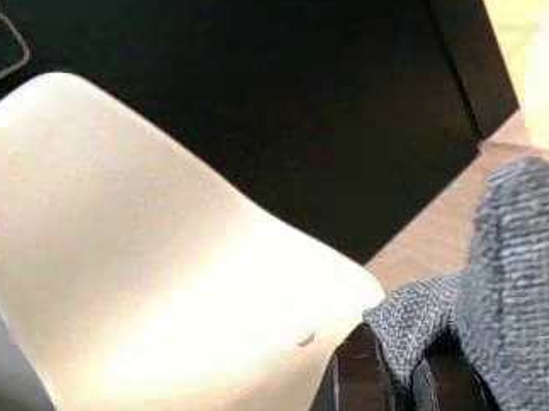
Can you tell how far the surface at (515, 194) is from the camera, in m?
0.069 m
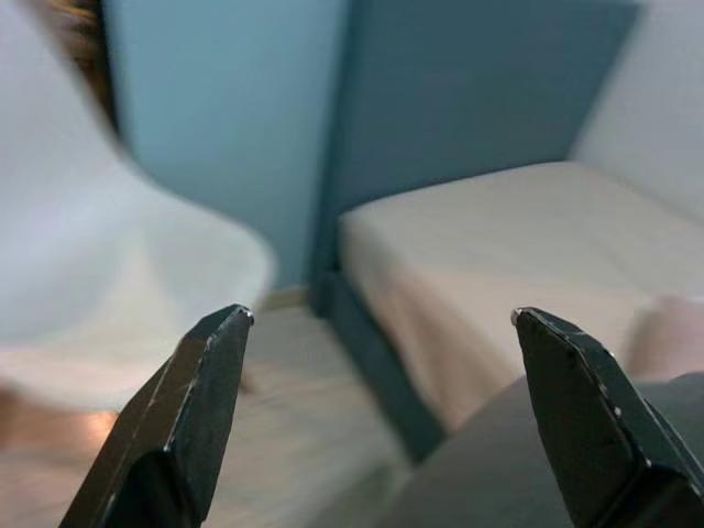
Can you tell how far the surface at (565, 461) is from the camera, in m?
0.085 m
